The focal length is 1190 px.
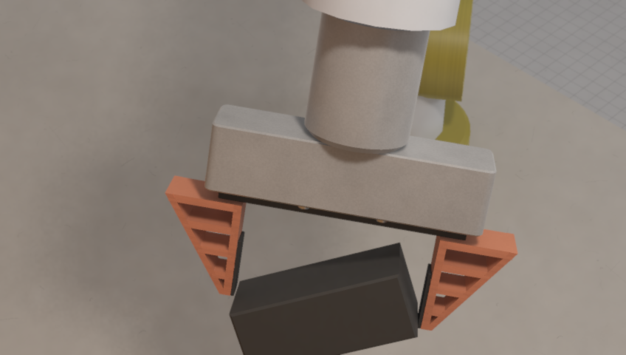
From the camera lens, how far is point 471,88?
1.11m

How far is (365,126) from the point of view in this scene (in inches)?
19.20

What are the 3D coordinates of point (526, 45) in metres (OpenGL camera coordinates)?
(0.458, 0.282, -2.561)

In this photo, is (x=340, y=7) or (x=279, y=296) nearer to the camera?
(x=340, y=7)

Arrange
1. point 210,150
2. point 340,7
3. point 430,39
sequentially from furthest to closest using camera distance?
point 430,39
point 210,150
point 340,7

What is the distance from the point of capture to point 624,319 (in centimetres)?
91.4

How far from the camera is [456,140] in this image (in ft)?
3.31

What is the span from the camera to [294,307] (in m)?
0.52

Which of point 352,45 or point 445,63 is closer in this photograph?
point 352,45

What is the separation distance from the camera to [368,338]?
525mm

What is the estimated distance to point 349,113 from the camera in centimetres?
48.6

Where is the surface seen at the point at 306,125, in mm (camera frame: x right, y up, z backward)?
(-3, 22, -505)

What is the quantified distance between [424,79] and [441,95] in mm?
23

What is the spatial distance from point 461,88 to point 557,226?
147 mm

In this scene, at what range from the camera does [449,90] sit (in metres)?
0.94

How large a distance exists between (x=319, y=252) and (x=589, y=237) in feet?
0.72

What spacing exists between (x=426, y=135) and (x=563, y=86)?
1.53 metres

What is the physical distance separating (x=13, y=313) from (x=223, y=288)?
0.43 metres

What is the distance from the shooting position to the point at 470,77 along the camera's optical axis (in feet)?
3.68

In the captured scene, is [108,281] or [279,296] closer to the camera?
[279,296]

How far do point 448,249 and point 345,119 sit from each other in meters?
0.09

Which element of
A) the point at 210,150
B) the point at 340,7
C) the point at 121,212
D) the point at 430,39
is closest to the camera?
the point at 340,7

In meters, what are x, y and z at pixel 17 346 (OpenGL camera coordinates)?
(-0.223, -0.127, -0.900)
